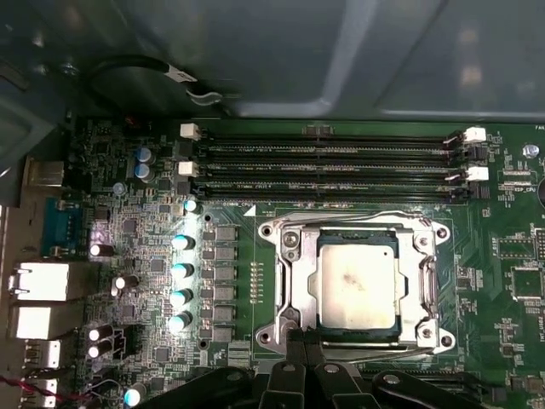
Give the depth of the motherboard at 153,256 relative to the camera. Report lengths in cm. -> 18.2 centimeters.
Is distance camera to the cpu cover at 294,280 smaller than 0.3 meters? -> Yes.
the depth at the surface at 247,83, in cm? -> 16.1 centimeters.
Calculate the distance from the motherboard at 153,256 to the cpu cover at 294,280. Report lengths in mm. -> 77 millimeters.
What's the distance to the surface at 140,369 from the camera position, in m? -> 0.175 meters.
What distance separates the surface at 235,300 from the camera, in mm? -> 178 millimeters.
